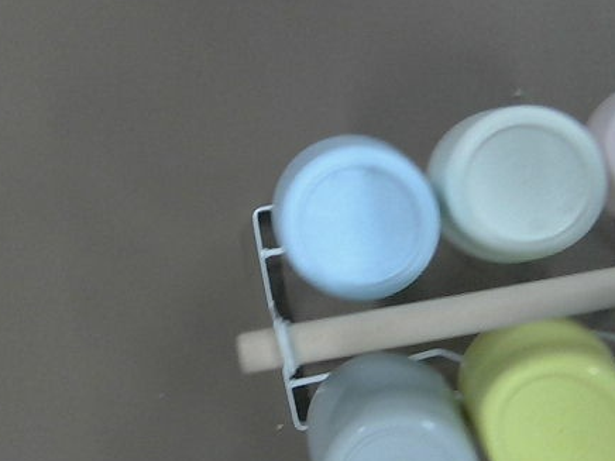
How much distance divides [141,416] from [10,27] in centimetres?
24.2

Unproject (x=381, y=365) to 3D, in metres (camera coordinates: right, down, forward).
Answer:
(0.033, 0.060, 0.289)

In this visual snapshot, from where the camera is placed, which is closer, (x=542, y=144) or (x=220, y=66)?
(x=542, y=144)

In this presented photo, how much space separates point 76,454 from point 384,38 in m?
0.307

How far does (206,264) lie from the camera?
0.388 m

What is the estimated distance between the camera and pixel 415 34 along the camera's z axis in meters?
0.404

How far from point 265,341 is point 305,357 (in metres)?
0.014

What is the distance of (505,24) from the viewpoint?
407mm

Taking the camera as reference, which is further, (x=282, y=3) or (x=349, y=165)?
(x=282, y=3)

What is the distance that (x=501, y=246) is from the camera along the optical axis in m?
0.243

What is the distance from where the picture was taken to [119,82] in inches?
15.50

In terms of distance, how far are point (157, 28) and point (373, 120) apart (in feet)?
0.459

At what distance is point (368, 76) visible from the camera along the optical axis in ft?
1.315

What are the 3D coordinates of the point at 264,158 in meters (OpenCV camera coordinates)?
(-0.026, -0.043, 0.394)

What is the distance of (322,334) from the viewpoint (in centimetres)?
21.6

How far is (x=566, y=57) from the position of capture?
16.04 inches

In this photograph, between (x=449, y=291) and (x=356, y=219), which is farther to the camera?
(x=449, y=291)

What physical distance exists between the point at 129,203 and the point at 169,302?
6.3 centimetres

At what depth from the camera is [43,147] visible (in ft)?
1.275

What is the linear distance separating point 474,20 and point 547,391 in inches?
10.03

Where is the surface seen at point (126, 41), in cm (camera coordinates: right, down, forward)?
(-10.8, -11.2, 39.6)
